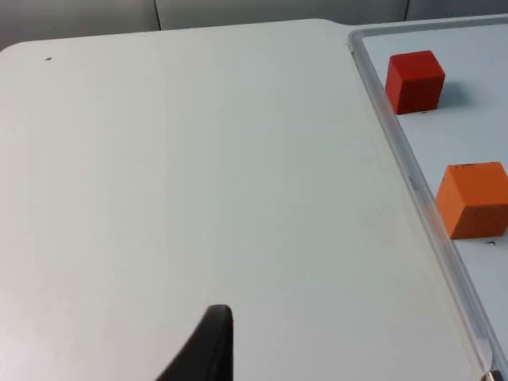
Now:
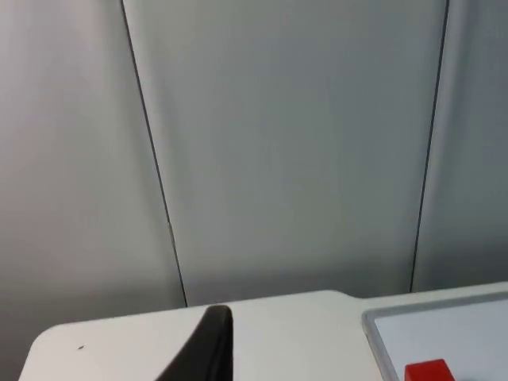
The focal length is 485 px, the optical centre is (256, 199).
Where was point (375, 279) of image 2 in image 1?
[366, 16]
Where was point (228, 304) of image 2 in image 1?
[207, 30]
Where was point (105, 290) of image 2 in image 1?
[73, 12]
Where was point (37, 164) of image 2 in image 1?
out of view
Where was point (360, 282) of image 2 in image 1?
[350, 19]
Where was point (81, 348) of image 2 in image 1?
[50, 60]
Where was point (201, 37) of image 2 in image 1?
out of view
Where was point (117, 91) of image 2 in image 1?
out of view
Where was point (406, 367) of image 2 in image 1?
[391, 57]
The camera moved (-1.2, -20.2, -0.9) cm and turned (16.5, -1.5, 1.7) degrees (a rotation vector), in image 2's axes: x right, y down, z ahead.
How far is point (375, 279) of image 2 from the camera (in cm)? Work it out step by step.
In image 1: (366, 16)
Lens distortion: small
Without the rotation = (366, 16) rotated by (-16.5, 1.5, -1.7) degrees = (369, 160)
Disparity in y = 160 − 279 = -119 px
Pixels from centre = 160 − 199 = -39 px
Depth = (focal length × move down − pixels from centre × move ahead) ÷ disparity = (485 × (-20.2) − (-39) × (-0.9)) ÷ (-119) = (-9797 − 35.1) ÷ (-119) = -9832.1 ÷ (-119) = 82.6 cm
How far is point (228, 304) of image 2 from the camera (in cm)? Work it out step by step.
In image 1: (207, 30)
Lens distortion: small
Without the rotation = (207, 30) rotated by (-16.5, 1.5, -1.7) degrees = (219, 177)
Disparity in y = 177 − 304 = -127 px
Pixels from centre = 177 − 199 = -22 px
Depth = (focal length × move down − pixels from centre × move ahead) ÷ disparity = (485 × (-20.2) − (-22) × (-0.9)) ÷ (-127) = (-9797 − 19.8) ÷ (-127) = -9816.8 ÷ (-127) = 77.3 cm
